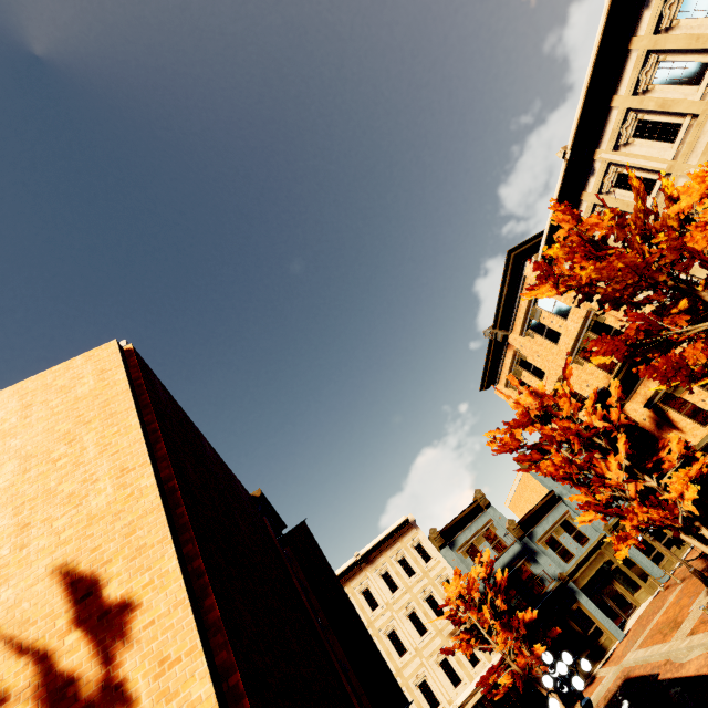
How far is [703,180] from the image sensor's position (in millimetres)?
8180

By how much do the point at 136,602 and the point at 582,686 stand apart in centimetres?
1033

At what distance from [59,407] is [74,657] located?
12.0ft

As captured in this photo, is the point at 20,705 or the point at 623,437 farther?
the point at 623,437

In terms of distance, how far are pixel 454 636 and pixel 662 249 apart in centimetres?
2528

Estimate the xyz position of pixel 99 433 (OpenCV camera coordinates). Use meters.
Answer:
(-3.68, 1.14, 5.11)

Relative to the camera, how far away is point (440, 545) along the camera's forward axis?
26.3 m

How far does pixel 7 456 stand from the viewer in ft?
16.5

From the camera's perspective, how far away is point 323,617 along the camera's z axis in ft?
38.9

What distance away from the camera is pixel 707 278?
9.55 m

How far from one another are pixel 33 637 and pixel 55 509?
4.49 ft

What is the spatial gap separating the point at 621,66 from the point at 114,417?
1820cm

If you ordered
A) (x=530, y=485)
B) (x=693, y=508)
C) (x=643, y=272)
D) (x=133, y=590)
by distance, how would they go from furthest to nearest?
1. (x=530, y=485)
2. (x=693, y=508)
3. (x=643, y=272)
4. (x=133, y=590)

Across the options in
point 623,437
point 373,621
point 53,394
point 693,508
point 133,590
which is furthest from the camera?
point 373,621

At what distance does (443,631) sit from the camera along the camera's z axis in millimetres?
23406

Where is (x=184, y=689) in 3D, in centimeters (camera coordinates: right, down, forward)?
(-144, 285, 300)

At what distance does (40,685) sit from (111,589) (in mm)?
781

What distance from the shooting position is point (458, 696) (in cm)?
2131

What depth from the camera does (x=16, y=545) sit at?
4.08 metres

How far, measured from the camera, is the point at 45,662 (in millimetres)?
3266

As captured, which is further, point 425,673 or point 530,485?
point 530,485

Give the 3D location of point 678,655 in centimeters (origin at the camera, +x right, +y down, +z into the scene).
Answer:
(1330, 1235, 1450)

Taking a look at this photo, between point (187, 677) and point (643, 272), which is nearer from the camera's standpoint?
point (187, 677)
